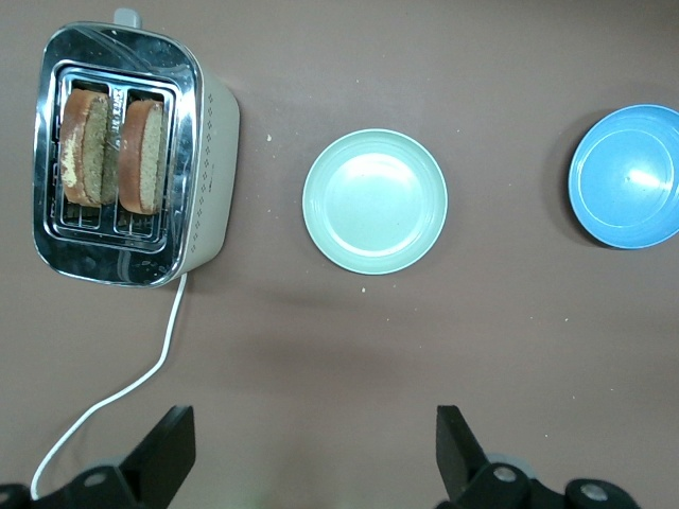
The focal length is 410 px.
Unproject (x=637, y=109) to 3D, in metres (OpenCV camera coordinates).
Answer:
(0.404, -0.205, 0.559)

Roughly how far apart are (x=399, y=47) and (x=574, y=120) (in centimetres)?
26.9

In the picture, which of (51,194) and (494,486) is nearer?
(494,486)

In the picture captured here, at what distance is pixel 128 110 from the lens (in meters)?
0.367

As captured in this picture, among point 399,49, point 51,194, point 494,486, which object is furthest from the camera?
point 399,49

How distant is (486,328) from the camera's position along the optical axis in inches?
24.50

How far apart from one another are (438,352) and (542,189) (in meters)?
0.285

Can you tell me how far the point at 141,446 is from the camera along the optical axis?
0.120 m

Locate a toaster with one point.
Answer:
[212,170]

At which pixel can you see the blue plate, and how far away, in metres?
(628, 175), 0.581 metres

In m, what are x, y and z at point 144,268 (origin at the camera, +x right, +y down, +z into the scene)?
(-0.200, 0.010, 0.412)

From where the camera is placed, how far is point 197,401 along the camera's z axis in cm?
62.9

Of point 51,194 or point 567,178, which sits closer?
point 51,194

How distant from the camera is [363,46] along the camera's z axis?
0.557 meters

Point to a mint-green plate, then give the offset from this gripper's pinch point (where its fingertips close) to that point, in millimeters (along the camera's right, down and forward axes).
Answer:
(375, 200), offset (55, -145, 418)

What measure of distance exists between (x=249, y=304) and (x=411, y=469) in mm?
369

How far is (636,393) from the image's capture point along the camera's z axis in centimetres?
64.5

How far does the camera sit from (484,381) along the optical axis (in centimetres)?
63.5

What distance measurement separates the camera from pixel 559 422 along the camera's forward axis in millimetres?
650

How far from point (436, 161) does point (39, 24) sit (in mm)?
564
